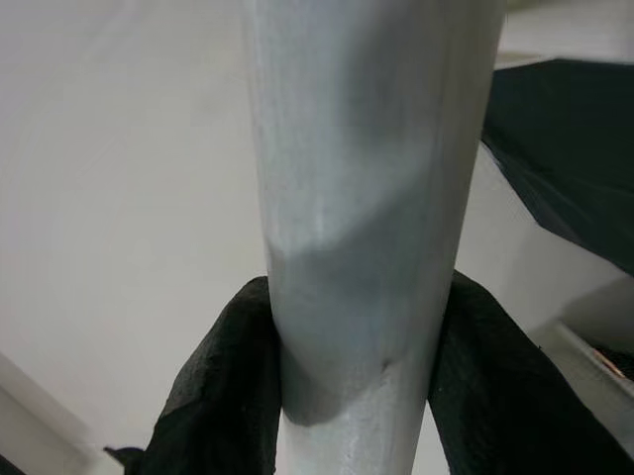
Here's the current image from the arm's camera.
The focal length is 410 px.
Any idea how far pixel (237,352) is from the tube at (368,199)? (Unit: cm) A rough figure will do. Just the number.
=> 3
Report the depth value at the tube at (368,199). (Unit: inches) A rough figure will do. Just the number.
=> 2
